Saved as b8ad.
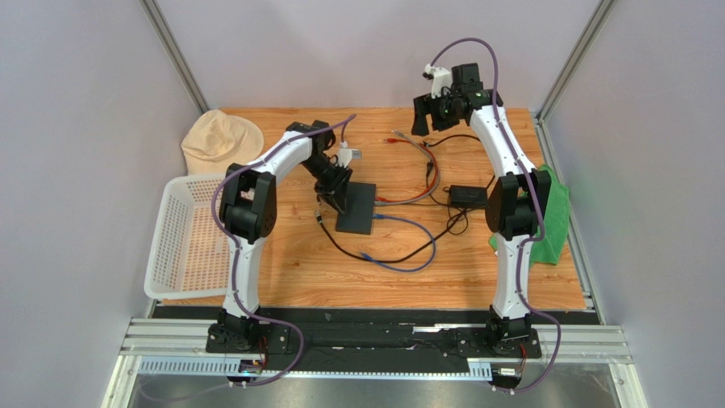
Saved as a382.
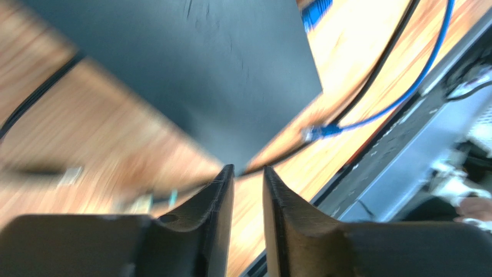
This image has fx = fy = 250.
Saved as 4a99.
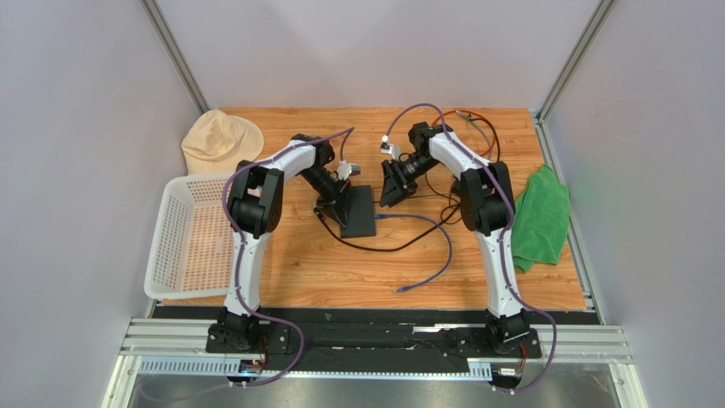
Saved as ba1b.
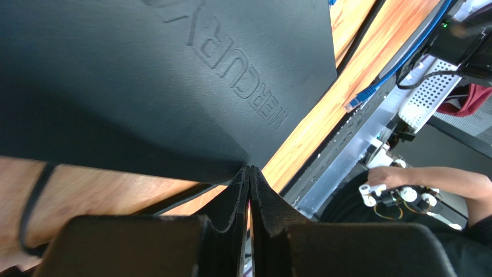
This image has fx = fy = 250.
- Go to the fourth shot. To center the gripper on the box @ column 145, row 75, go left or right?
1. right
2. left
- 2.
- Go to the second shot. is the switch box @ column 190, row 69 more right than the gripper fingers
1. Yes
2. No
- 2.
